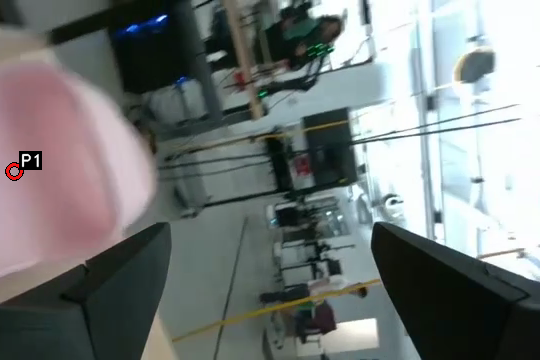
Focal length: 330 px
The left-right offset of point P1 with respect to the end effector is 139mm left.
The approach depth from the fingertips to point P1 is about 72mm.
